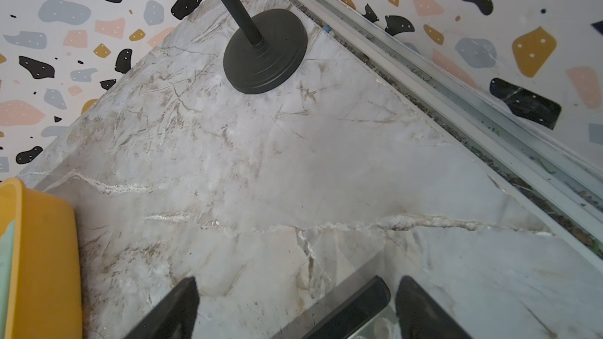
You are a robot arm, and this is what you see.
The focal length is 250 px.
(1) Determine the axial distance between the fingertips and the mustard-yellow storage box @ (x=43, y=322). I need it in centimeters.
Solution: 7.5 cm
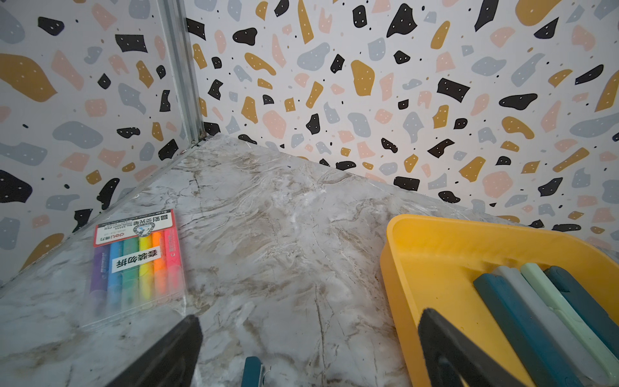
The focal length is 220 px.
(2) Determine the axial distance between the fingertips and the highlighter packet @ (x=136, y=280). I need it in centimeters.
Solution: 12.2 cm
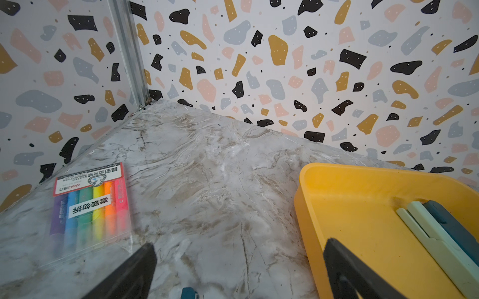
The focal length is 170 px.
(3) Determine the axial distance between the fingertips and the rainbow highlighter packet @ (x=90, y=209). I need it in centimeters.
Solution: 12.1 cm
